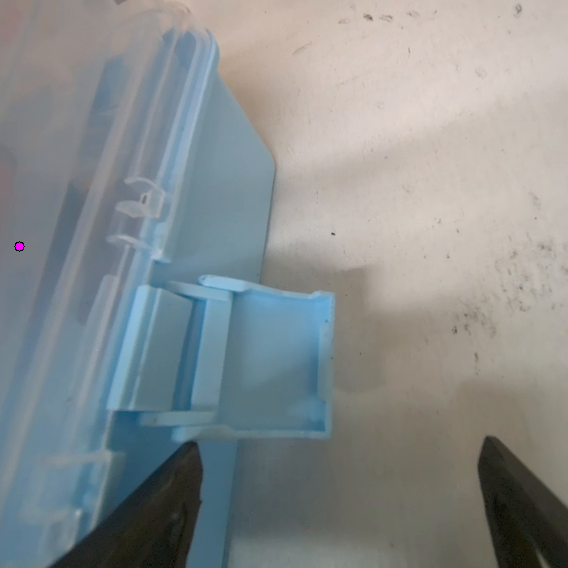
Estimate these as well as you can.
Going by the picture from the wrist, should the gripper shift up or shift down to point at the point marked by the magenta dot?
up
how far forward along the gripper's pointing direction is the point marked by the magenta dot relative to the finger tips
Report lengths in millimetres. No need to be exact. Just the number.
9
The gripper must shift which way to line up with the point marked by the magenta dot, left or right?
left
